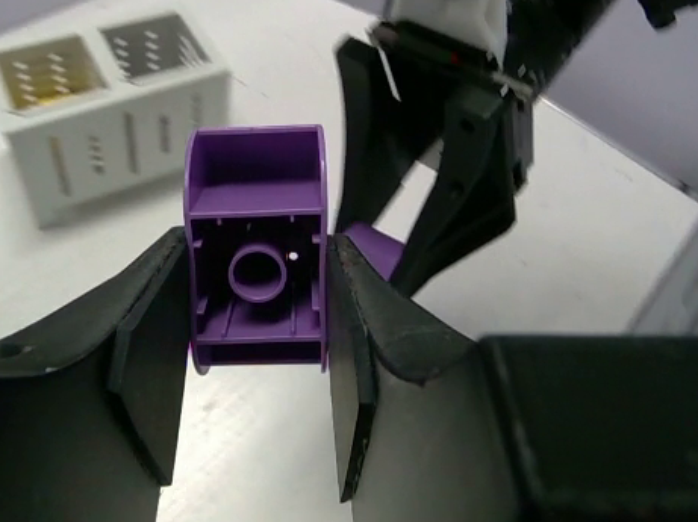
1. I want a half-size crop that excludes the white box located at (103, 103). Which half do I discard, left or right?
left
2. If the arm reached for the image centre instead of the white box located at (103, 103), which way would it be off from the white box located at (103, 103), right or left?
right
